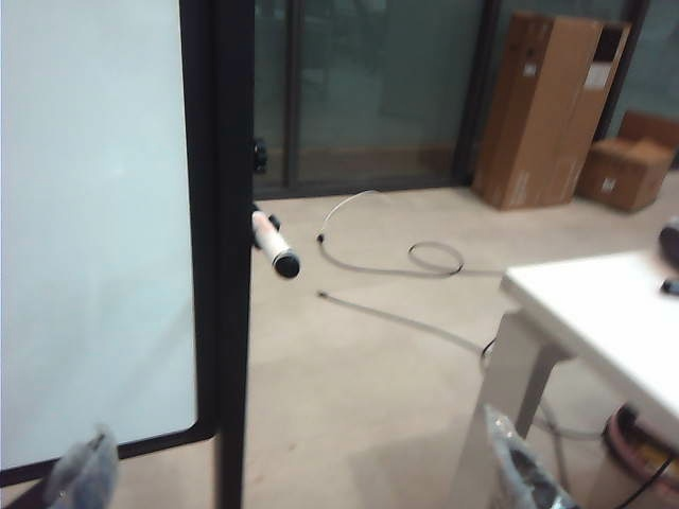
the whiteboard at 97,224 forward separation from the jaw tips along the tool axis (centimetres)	18.6
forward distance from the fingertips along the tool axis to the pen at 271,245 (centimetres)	18.9
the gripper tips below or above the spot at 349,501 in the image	above
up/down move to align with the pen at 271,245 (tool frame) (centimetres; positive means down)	6.7
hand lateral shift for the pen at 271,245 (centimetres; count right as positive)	-4.0
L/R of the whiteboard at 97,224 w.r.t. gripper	left
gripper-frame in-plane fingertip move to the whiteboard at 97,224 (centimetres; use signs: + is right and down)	[-14.0, 5.2]
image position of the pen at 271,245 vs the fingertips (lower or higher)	higher
